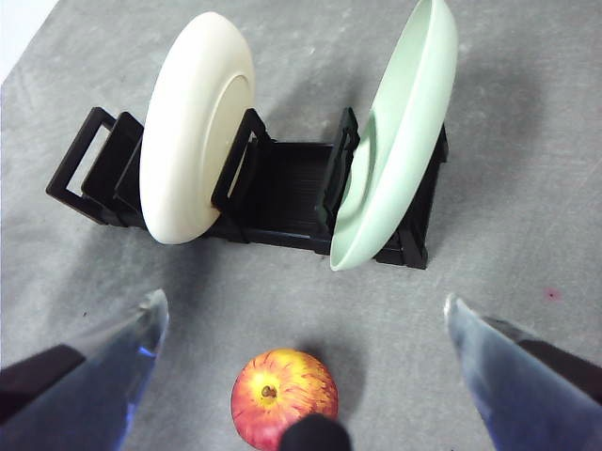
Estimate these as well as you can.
What's the distance to the spot at 229,316 from the camera position (cm)? Format: JSON
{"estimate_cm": 39.7}
Farther one, the apple @ 283,396 or the spot at 321,205? Format: JSON
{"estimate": "spot at 321,205"}
From this vantage point, how far off is the spot at 198,229 (cm)? Format: JSON
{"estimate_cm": 36.6}
Please determine how far apart the spot at 82,250 and the apple @ 283,396 are. I need it in cm. Format: JSON
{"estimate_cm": 35.3}
Estimate how far the spot at 127,48 lies from the spot at 198,229 in the physical scene. I need it in cm. Format: JSON
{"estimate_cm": 46.8}
please estimate depth for the spot at 530,222
I need it in cm. Format: JSON
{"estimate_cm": 33.5}
Given the spot at 127,48 and the spot at 173,107, return the one closer to the camera. Format: JSON
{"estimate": "spot at 173,107"}
From the camera, how far is the spot at 82,250 (cm)? Format: JSON
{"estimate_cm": 51.1}
